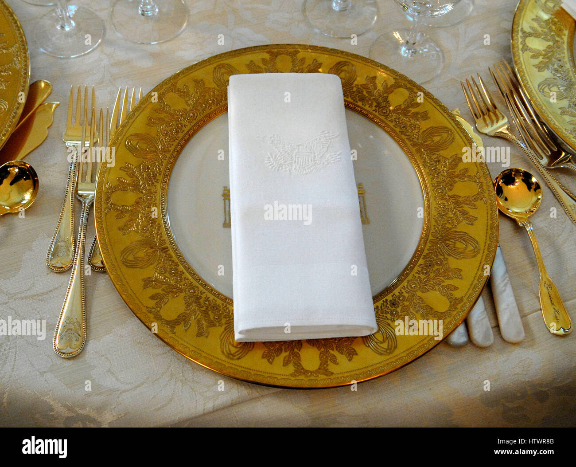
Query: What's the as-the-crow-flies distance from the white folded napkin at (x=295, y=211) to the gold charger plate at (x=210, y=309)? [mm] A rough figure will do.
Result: 92
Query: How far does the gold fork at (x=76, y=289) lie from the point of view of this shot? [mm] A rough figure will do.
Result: 501
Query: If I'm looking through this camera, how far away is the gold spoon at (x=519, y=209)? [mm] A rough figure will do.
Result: 551
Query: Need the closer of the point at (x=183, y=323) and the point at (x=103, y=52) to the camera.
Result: point at (x=183, y=323)
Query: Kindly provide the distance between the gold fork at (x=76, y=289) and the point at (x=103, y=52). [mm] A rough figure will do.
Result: 226
